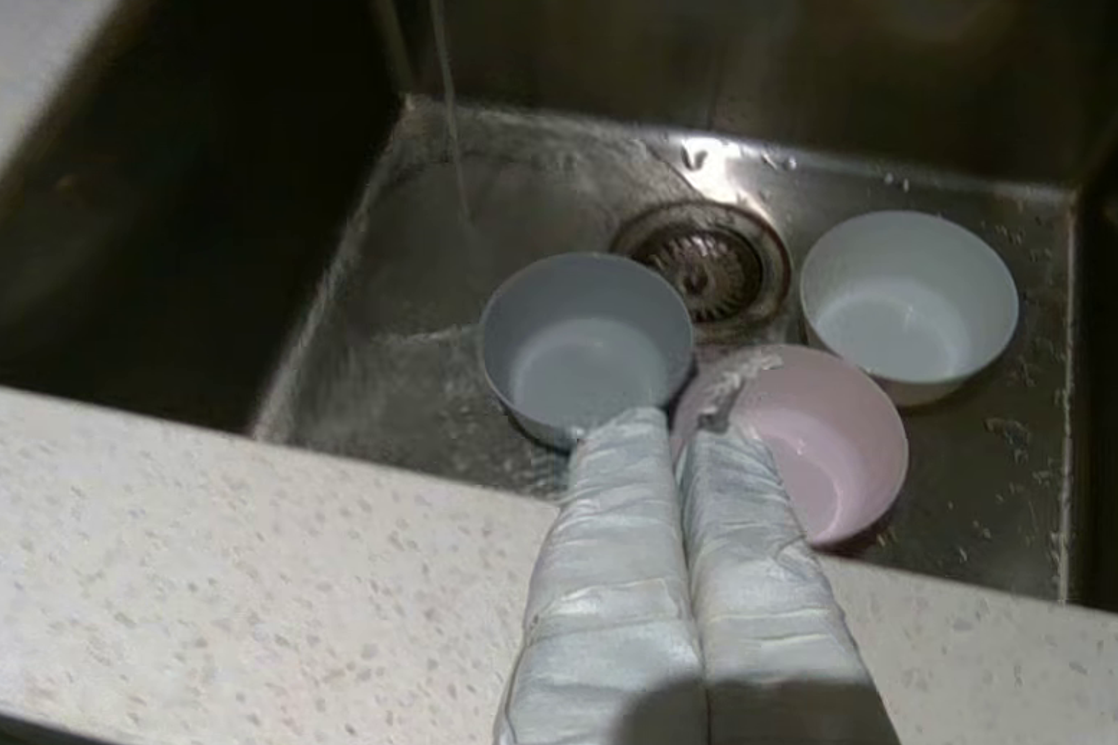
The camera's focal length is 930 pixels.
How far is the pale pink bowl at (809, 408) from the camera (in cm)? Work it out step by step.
Real size ≈ 11.1 cm
Endpoints: (768, 346), (880, 517)
Size in pixels = √((880 − 768)² + (517 − 346)²) = 204 px
Depth = focal length × real size ÷ size in pixels = 930 × 11.1 ÷ 204 = 50.6 cm
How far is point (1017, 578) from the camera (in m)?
0.485
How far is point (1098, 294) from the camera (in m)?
0.531
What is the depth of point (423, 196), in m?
0.616
